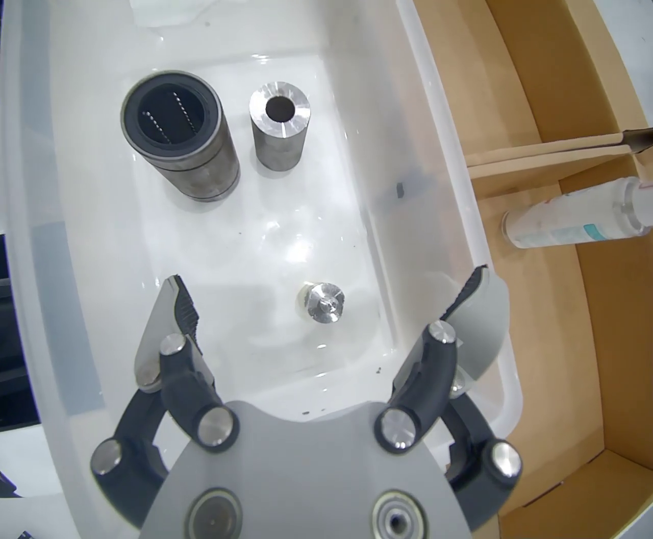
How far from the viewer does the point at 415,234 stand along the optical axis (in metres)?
0.148

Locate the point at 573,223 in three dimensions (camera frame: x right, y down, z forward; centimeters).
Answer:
(18.9, -2.8, 15.9)

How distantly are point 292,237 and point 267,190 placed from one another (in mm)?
43

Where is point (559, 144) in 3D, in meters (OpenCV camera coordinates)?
(0.180, -0.085, 0.158)

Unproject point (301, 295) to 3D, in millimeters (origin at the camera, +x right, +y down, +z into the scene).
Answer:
(-9, 27, 194)

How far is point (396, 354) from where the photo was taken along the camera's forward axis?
0.201 m

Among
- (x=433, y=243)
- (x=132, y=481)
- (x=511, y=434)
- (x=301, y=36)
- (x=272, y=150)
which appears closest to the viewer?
(x=132, y=481)

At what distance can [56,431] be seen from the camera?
0.278 ft

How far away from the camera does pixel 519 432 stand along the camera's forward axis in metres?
0.211

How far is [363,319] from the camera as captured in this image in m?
0.199

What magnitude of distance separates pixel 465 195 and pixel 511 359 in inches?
3.10

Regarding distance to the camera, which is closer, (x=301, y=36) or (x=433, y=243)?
(x=433, y=243)

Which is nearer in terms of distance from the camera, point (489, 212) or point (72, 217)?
point (72, 217)

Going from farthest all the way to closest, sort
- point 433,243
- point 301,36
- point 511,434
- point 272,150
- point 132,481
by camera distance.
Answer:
point 511,434 > point 301,36 > point 272,150 > point 433,243 > point 132,481

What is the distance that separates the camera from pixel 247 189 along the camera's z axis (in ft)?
0.636

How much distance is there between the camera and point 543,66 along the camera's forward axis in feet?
0.691

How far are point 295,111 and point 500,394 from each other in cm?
19.0

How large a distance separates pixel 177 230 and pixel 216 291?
0.054 m

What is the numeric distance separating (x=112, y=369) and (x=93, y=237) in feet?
0.318

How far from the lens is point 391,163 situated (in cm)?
15.6

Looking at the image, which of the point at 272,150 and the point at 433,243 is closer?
the point at 433,243

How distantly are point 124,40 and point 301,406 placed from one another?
0.296 m

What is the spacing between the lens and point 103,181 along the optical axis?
0.179 meters
